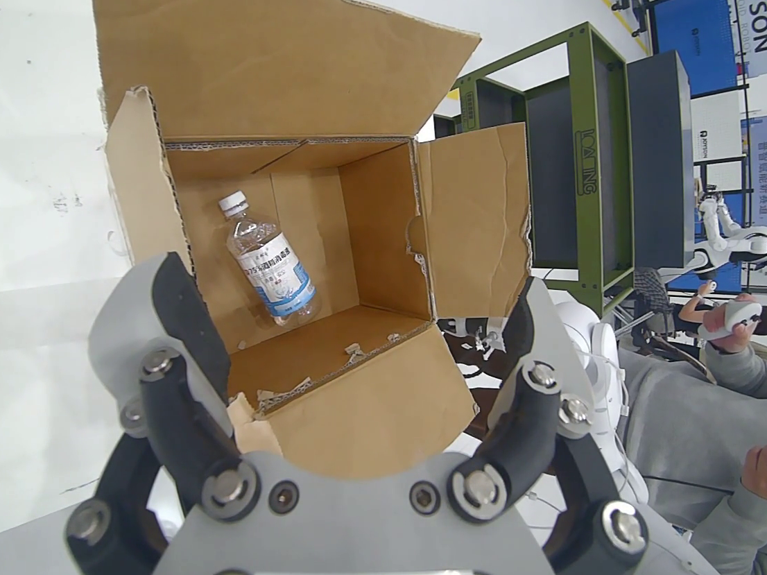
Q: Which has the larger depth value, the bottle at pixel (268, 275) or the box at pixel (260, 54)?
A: Checking the bottle at pixel (268, 275) against the box at pixel (260, 54), the farther from the camera turns out to be the bottle.
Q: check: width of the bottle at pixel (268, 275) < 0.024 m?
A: No
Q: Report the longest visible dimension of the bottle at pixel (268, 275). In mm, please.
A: Based on the photo, the length of the bottle at pixel (268, 275) is estimated at 142 mm.
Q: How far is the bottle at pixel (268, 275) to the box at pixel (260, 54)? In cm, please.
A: Straight-line distance, the bottle at pixel (268, 275) to the box at pixel (260, 54): 20 cm.
